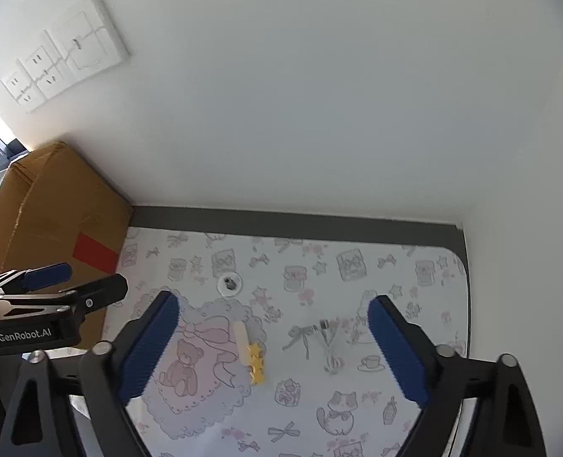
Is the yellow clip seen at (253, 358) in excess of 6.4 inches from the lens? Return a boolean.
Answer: true
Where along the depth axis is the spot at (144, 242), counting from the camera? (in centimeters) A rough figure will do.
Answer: 43
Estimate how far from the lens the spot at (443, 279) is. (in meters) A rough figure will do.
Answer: 0.30
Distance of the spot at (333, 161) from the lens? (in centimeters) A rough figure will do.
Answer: 28
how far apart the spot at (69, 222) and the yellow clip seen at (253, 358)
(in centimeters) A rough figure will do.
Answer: 34
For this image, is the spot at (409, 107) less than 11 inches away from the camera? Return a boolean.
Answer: true
